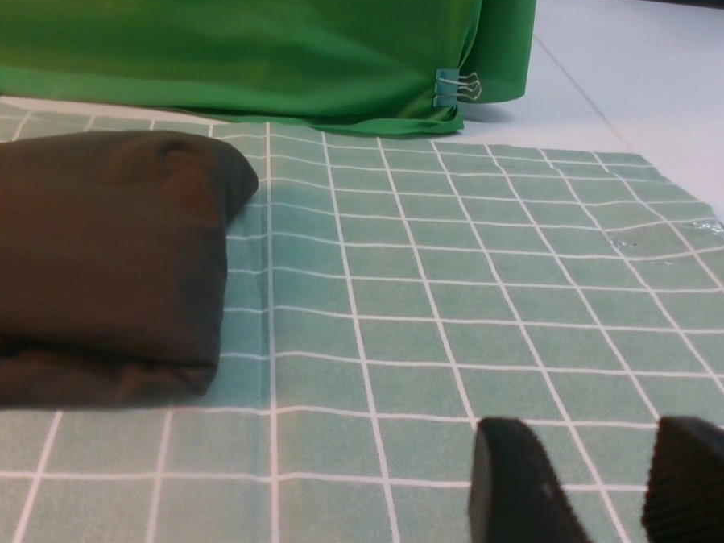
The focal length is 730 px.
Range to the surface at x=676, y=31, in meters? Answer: 1.146 m, roughly.
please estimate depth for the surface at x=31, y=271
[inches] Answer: It's 14.0 in away.
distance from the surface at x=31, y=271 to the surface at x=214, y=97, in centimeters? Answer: It comes to 32.9 cm.
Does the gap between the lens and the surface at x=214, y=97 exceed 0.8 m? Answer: No
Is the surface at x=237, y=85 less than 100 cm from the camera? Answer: Yes
